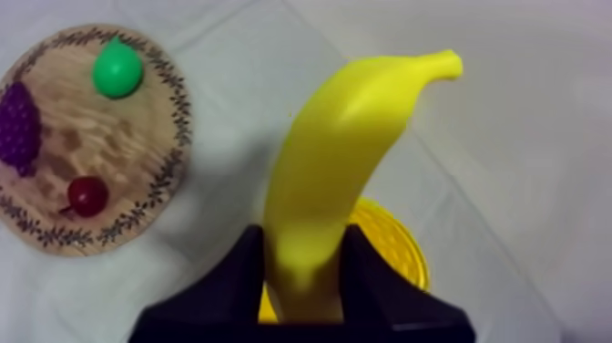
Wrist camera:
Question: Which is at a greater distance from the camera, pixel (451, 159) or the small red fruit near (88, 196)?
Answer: pixel (451, 159)

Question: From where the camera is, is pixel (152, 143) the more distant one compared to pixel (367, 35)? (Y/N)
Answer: N

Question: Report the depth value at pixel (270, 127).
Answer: 464 mm

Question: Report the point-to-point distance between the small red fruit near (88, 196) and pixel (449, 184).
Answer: 520 mm

